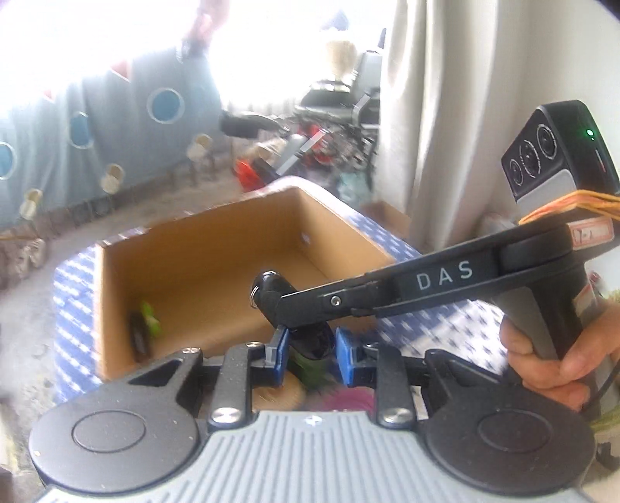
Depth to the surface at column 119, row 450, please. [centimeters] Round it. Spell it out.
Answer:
Four centimetres.
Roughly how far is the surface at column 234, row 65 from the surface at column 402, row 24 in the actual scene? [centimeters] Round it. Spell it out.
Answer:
One hundred eighteen centimetres.
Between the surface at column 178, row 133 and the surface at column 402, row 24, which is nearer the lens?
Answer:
The surface at column 402, row 24.
